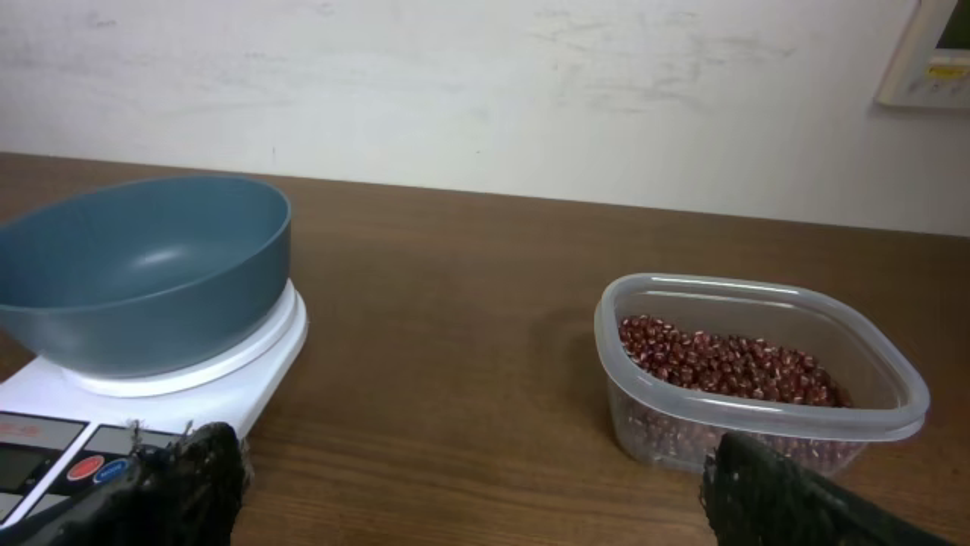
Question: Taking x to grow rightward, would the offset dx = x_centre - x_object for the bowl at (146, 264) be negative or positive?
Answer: Positive.

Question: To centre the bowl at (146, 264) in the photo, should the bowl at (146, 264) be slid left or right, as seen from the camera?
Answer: Right.

